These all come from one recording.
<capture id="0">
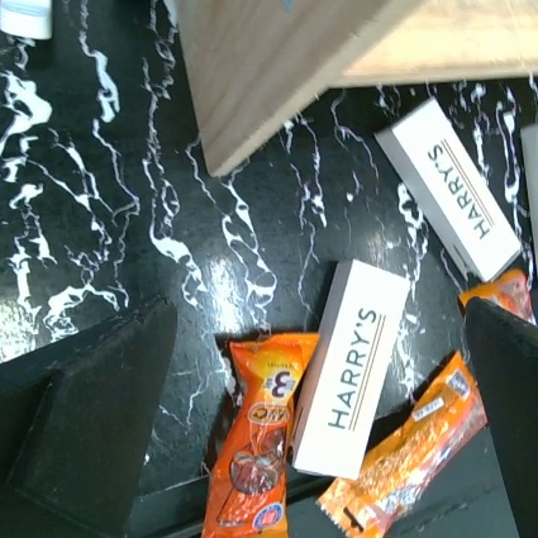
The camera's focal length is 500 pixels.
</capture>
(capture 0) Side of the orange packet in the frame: right.
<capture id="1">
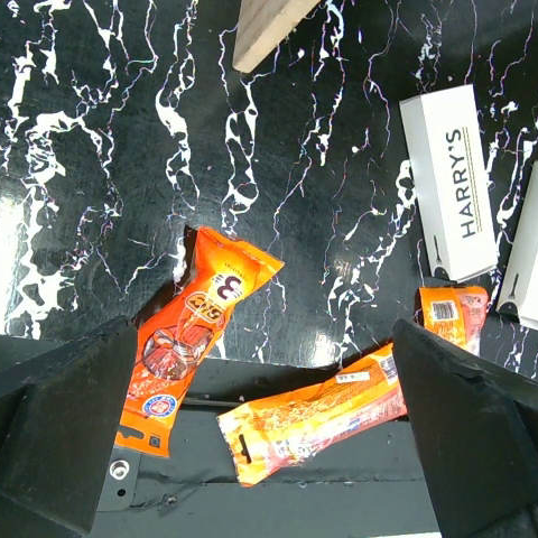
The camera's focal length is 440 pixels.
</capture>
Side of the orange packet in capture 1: left.
